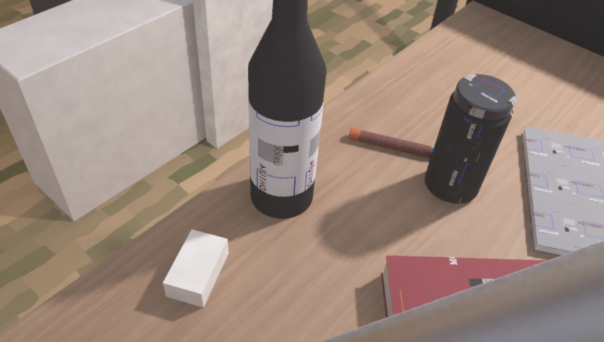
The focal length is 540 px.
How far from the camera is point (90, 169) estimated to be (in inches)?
63.18

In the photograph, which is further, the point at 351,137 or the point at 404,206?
the point at 351,137

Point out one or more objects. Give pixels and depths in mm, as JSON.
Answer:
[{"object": "jar", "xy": [469, 137], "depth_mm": 580}, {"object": "marker", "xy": [390, 142], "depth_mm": 712}, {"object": "block", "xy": [196, 268], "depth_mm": 549}]

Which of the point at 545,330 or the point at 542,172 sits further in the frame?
the point at 542,172

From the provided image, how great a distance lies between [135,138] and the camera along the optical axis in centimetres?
168.1

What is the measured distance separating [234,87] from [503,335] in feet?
5.44

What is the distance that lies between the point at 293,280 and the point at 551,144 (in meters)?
0.41

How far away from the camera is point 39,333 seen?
0.52 metres

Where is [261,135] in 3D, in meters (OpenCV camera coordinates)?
(-0.041, -0.036, 0.547)

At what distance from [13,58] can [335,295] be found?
114.5cm

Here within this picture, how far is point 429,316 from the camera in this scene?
0.809 feet

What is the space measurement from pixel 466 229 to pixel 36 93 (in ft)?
3.70

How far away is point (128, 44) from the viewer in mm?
1471

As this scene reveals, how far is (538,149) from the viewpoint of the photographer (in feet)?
2.36

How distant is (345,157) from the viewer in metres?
0.71

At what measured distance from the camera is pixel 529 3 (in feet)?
3.09

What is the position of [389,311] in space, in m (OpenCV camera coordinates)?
(0.088, 0.140, 0.544)

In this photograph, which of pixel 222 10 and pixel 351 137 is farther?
pixel 222 10
